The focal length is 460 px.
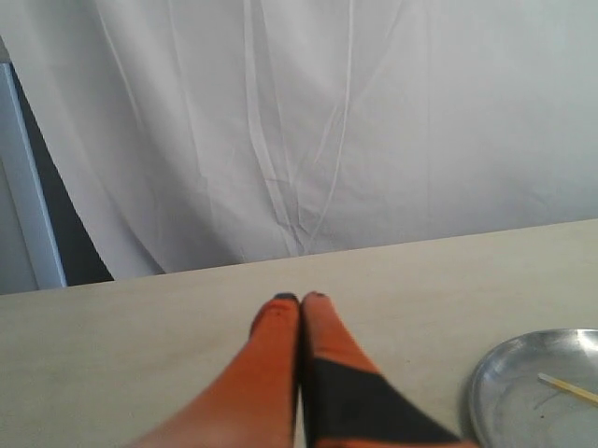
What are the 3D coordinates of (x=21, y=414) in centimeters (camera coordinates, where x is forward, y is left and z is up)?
(42.7, 25.5, -19.5)

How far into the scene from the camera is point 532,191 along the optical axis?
907mm

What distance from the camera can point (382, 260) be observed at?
2.163ft

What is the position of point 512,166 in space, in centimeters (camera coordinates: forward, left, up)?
(88.8, -41.2, 7.0)

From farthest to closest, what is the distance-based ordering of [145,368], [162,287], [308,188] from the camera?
[308,188], [162,287], [145,368]

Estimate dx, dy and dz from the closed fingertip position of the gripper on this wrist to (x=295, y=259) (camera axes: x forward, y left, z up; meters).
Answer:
(0.565, 0.005, -0.051)

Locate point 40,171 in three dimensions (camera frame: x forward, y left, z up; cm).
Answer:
(86.8, 48.1, 6.0)

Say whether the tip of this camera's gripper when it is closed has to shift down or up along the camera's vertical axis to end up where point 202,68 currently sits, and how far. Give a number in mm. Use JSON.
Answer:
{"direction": "up", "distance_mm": 237}

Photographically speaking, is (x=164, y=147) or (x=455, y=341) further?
(x=164, y=147)

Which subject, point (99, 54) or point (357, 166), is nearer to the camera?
point (99, 54)

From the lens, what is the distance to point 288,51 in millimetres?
727

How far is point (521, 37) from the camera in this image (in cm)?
81.7

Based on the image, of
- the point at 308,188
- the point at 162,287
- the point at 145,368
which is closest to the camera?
the point at 145,368

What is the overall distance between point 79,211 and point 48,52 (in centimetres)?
23.7

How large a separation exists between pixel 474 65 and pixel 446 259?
1.263 ft

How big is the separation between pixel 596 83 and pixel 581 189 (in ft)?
0.66

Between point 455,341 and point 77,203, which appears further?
point 77,203

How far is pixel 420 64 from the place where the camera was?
0.81 meters

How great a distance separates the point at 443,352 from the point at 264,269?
279 millimetres

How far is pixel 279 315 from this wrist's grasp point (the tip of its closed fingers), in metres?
0.02

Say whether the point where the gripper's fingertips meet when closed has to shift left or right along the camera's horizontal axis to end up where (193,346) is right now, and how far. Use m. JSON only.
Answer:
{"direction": "left", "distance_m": 0.115}

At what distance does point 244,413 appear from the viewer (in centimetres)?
6.6

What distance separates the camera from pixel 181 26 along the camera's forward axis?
0.68 metres

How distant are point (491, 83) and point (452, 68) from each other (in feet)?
0.27

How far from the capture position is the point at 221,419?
6.4 cm

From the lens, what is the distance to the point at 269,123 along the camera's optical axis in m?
0.76

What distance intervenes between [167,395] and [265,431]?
1.382ft
